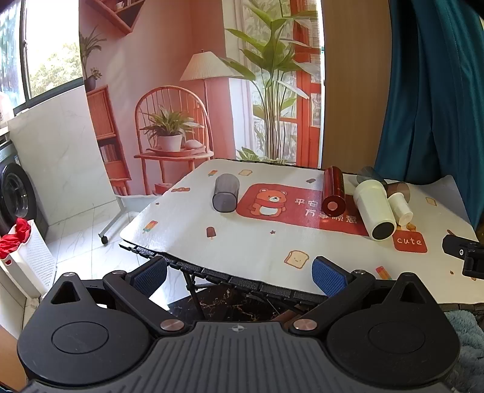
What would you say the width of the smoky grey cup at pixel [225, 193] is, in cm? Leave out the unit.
6.1

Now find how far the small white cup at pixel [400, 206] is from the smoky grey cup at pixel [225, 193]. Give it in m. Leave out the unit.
0.438

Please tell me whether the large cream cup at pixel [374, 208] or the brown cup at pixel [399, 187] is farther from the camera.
brown cup

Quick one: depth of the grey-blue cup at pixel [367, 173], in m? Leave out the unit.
0.592

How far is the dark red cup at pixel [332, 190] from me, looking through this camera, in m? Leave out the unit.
0.530

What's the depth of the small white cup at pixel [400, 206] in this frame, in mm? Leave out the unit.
454

